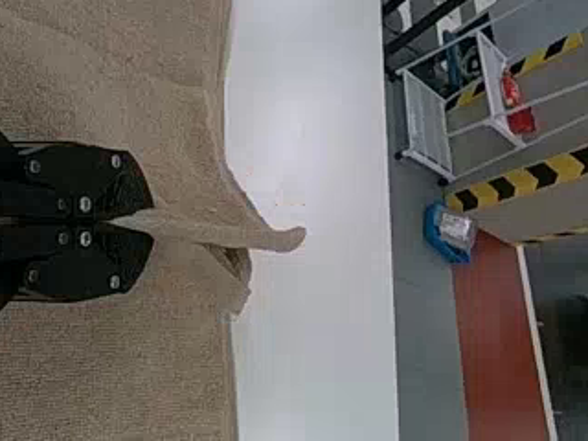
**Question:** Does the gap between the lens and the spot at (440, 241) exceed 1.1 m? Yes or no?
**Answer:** yes

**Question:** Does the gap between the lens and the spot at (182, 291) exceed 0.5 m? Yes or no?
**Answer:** no

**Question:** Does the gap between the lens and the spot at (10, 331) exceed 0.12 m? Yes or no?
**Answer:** yes

